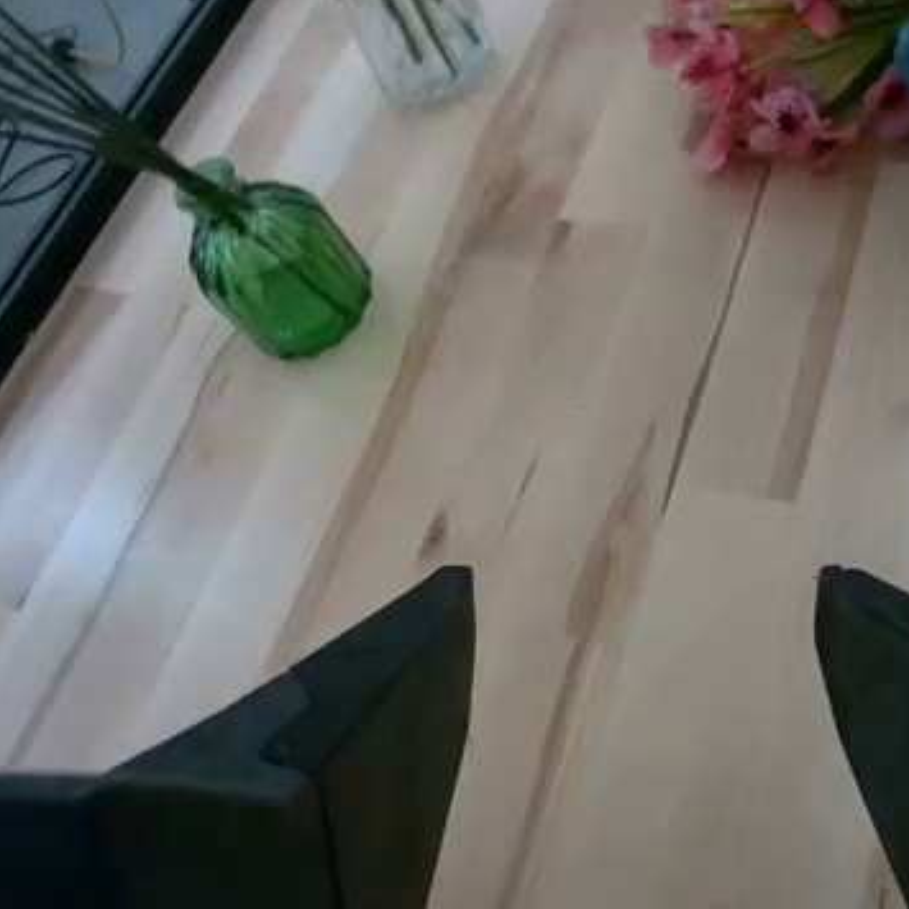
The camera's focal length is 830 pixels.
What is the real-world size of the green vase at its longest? It measures roughly 0.089 meters.
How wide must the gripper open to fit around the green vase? Somewhere near 0.061 meters.
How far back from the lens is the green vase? That's 0.346 meters.
